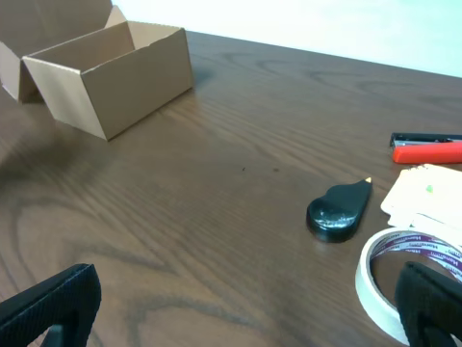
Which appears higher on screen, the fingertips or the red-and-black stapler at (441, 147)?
The red-and-black stapler at (441, 147)
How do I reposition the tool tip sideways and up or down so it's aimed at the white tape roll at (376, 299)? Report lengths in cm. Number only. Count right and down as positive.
+9.1, +9.9
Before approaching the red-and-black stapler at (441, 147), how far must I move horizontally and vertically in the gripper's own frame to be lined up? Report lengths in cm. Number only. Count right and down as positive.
+21.5, +4.7
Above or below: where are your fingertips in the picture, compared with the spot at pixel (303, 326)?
Above
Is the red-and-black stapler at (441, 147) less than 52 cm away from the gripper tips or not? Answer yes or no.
Yes
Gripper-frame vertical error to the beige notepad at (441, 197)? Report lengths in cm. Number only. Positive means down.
+7.3
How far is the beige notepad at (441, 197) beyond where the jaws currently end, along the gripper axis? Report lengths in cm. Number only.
18.8
